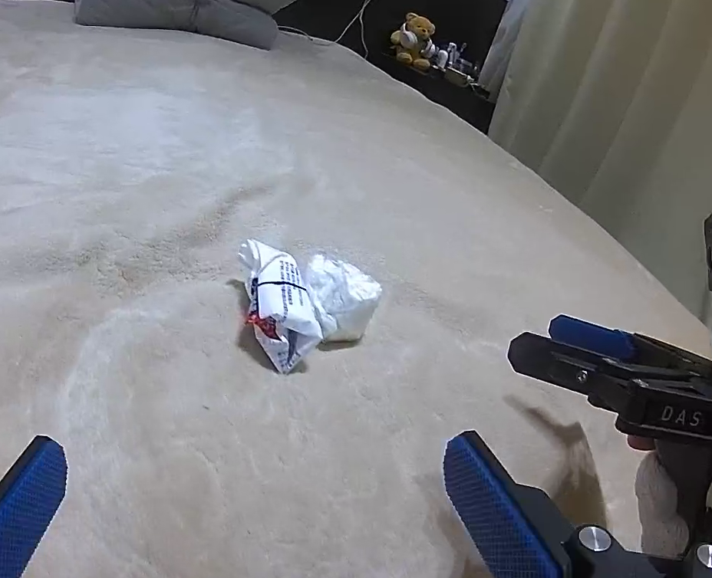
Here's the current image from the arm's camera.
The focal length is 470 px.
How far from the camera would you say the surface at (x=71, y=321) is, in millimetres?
229 mm.

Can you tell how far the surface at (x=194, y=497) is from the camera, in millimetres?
184 mm.

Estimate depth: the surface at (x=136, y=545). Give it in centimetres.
15.3 cm.

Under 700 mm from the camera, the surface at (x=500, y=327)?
Yes.

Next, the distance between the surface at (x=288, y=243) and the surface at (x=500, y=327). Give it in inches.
8.0 in.

